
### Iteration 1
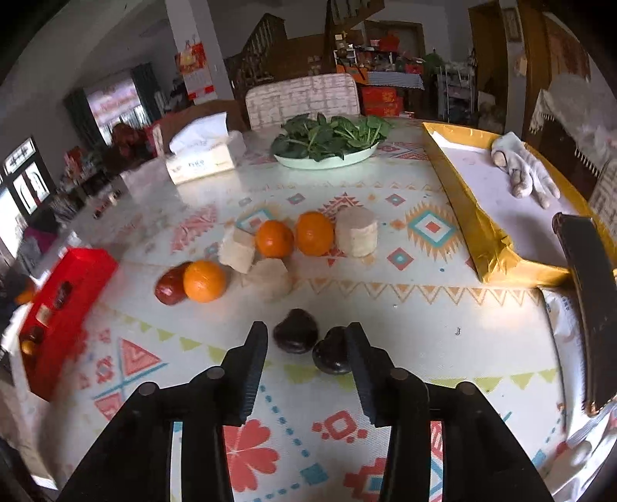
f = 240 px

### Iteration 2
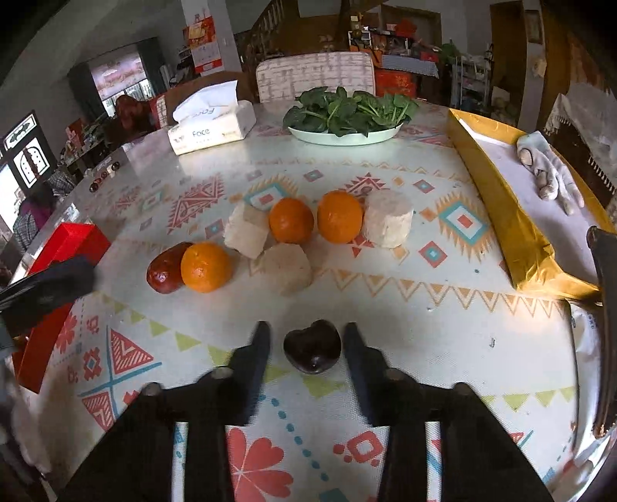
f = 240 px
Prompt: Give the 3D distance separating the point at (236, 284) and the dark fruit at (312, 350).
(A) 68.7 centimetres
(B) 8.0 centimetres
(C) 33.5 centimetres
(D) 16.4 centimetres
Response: B

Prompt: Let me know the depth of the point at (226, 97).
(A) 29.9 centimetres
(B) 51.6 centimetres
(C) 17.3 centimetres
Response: A

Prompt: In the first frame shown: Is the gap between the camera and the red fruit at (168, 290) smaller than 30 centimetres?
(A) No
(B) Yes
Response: B

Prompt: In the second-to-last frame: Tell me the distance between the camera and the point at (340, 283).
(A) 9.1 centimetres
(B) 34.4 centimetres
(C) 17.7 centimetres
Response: C

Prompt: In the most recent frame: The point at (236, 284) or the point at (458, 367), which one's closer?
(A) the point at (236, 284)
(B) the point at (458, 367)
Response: B

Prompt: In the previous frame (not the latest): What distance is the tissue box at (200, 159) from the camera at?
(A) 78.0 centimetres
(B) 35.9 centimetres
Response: B

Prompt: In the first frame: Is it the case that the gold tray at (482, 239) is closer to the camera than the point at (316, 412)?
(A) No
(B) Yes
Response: A

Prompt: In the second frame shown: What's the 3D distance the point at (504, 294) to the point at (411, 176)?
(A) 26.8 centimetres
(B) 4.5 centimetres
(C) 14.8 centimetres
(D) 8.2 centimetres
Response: C

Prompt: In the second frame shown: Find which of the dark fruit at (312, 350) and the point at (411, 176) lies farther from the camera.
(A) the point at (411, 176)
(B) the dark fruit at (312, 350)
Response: A

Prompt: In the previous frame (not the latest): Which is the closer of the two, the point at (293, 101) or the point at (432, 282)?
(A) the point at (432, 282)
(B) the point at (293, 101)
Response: A

